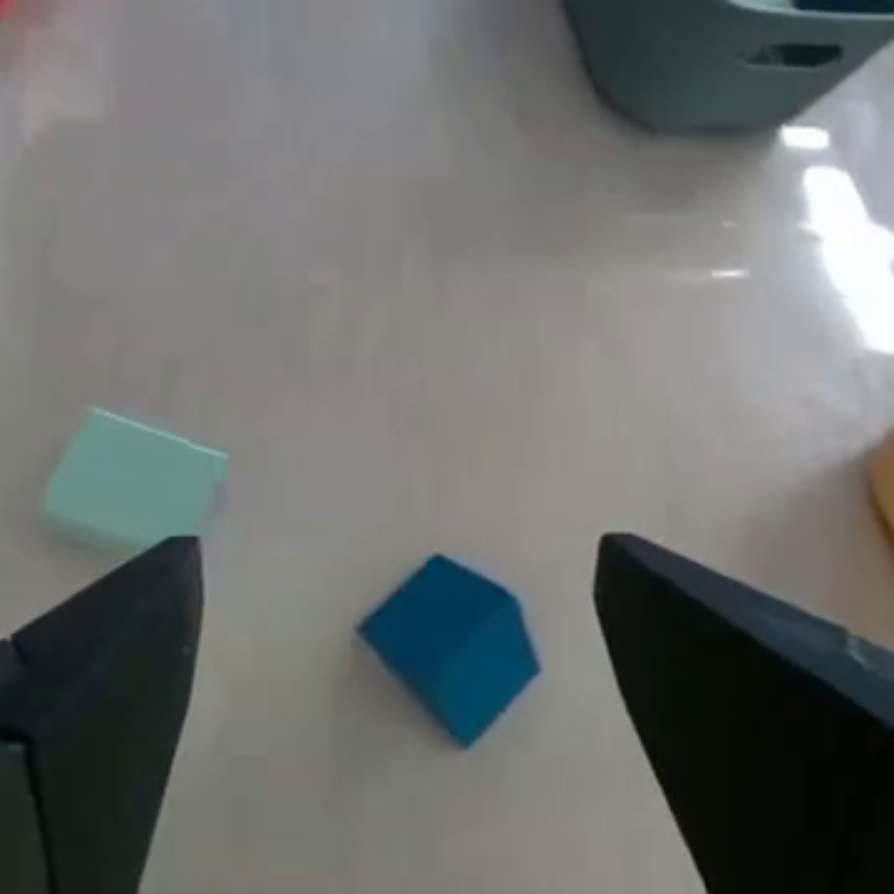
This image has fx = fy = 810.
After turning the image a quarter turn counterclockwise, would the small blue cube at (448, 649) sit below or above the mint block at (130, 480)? Above.
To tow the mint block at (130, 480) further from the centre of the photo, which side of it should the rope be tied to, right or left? Left.
